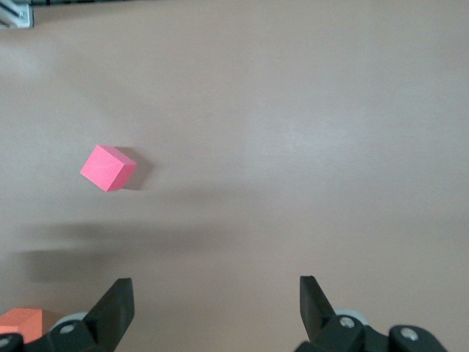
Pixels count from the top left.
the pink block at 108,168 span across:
8 cm
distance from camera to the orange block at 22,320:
53 cm
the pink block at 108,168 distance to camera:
47 cm
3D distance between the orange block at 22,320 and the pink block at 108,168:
35 cm
